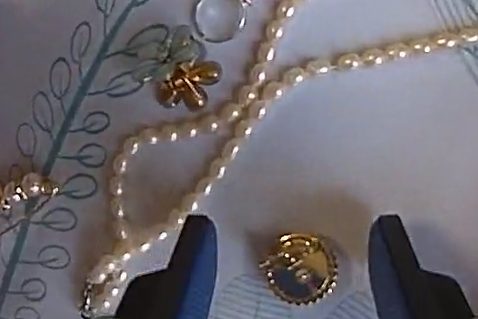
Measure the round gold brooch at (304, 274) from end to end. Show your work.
Physical size ≈ 1.9 cm
Endpoints: (275, 241), (323, 296)
Size in pixels = √((323 − 275)² + (296 − 241)²) = 73 px
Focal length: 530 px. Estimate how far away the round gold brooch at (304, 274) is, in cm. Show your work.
Depth = focal length × physical size / size in pixels = 530 × 1.9 / 73 = 13.8 cm
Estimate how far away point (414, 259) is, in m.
0.106
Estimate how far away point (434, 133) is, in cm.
13.3
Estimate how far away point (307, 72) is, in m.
0.142
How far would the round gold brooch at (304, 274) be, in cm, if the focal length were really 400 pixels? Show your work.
Depth = focal length × physical size / size in pixels = 400 × 1.9 / 73 = 10.4 cm
